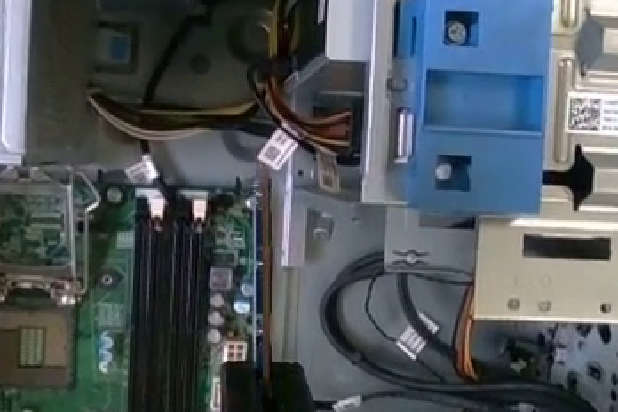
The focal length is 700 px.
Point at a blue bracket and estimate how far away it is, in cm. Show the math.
Position in the image: (475, 29)
Edge pixels: (407, 72), (546, 80)
Apparent size = √((546 - 407)² + (80 - 72)²) = 139 px
Real size ≈ 4.2 cm
Distance from the camera = focal length · real size / apparent size = 700 · 4.2 / 139 = 21.2 cm
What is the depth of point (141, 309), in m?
0.358
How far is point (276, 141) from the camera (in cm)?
33.7
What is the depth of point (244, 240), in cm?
36.4
